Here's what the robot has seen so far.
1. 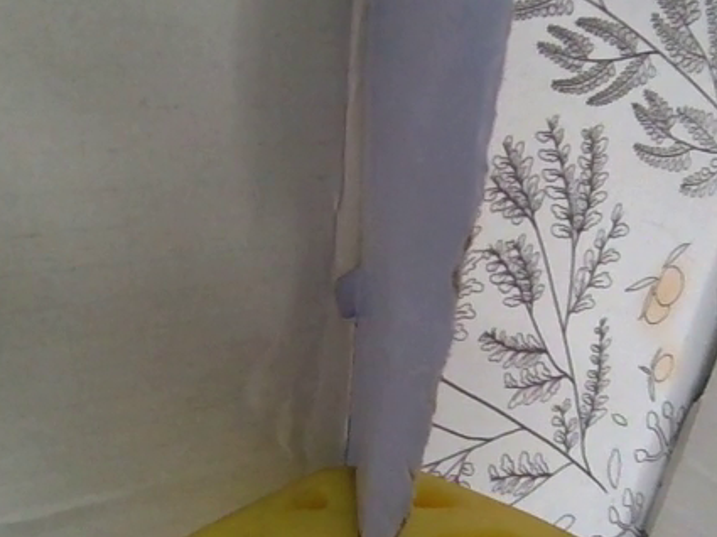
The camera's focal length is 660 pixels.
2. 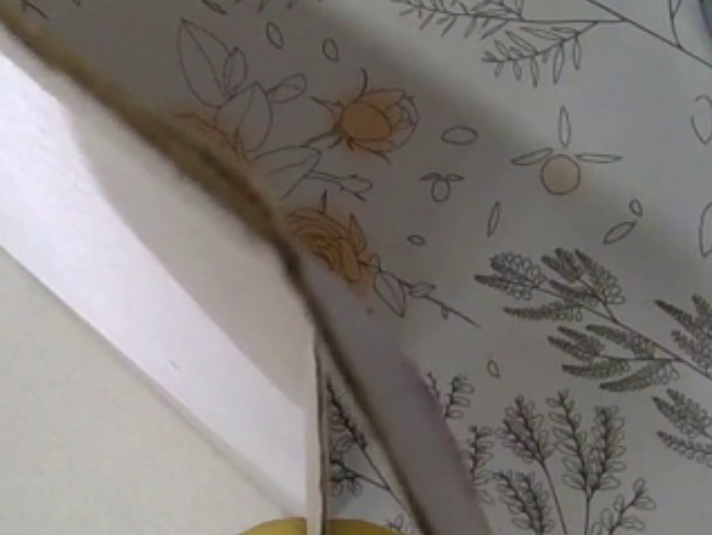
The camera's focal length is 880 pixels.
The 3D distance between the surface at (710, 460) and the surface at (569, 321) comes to 0.04 metres.
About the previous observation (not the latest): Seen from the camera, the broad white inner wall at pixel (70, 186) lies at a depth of 0.08 metres.
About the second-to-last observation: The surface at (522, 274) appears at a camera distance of 0.12 metres.
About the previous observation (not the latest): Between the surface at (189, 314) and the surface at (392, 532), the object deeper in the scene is the surface at (189, 314).
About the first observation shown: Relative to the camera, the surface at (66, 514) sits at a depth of 0.09 metres.
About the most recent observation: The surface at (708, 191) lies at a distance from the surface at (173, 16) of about 0.14 metres.
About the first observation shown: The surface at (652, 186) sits 0.13 metres from the camera.
